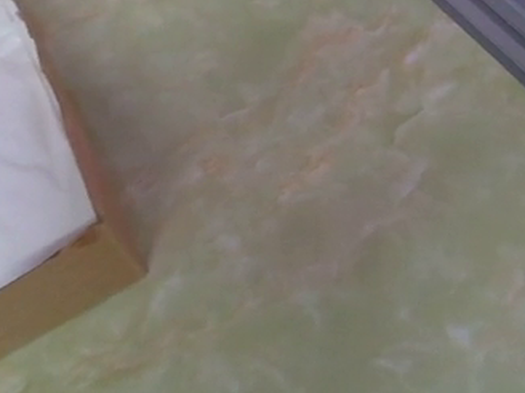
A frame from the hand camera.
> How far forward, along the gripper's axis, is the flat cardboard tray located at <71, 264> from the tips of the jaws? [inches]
4.6
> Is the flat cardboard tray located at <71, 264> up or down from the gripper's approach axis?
down
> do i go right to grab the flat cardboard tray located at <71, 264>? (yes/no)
no
